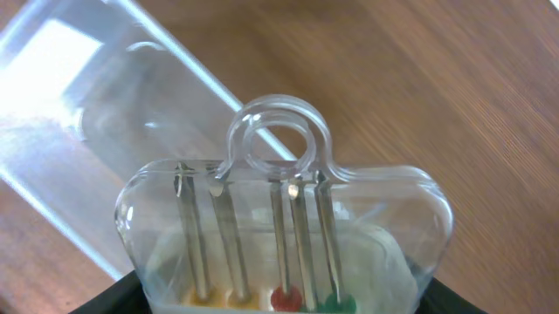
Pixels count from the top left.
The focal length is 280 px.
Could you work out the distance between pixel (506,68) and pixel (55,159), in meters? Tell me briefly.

The distance of pixel (506,68) from pixel (55,159) is about 0.540 m.

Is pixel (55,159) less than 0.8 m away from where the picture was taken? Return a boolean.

true

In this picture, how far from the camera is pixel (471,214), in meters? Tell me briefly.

Measured from the camera, pixel (471,214) is 0.331 m away.

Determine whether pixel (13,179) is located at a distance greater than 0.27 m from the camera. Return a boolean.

true

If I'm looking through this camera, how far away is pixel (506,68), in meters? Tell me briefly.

The camera is separated from pixel (506,68) by 0.316 m.

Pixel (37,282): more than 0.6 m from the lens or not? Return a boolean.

false

